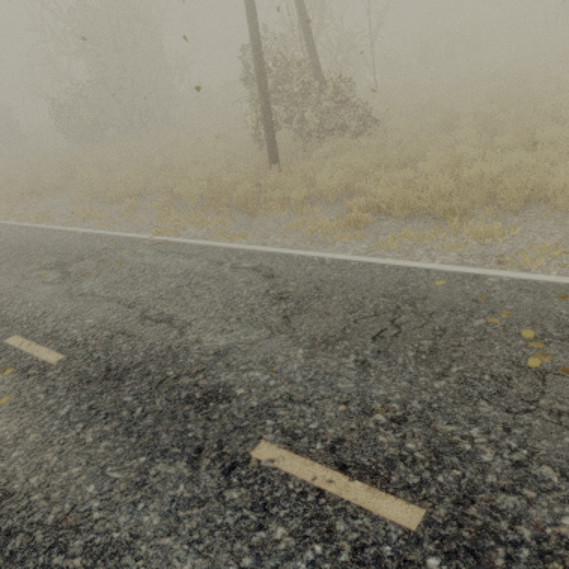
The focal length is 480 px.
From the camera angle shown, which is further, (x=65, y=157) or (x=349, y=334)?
(x=65, y=157)

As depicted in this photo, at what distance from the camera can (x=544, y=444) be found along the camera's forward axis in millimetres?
3266

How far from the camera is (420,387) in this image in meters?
4.13

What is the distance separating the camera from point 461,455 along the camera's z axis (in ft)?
11.0

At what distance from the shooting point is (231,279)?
737 centimetres

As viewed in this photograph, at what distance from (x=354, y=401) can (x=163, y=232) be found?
7.50 meters

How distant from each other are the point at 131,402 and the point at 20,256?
25.2ft

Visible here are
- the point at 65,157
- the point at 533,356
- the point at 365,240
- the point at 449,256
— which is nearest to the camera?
the point at 533,356

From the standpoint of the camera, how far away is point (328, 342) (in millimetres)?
5137

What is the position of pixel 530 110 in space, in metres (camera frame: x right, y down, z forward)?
(6.10, -4.24, 11.91)

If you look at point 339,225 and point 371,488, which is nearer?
point 371,488

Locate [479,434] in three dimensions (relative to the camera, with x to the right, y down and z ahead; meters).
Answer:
(1.49, 1.15, 3.50)

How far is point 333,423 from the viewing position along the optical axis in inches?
157

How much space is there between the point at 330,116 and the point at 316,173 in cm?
258

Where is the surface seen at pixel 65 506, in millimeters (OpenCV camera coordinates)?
(-1788, 1837, 3935)

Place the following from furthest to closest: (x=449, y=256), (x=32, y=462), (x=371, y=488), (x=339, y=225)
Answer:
(x=339, y=225) > (x=449, y=256) > (x=32, y=462) > (x=371, y=488)

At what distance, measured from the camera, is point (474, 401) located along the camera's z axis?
382 cm

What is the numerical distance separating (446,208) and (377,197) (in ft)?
4.89

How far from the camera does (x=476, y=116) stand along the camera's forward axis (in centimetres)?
1181

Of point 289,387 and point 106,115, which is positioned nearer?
point 289,387

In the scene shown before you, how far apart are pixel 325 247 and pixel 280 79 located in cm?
890

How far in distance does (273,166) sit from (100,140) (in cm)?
1856
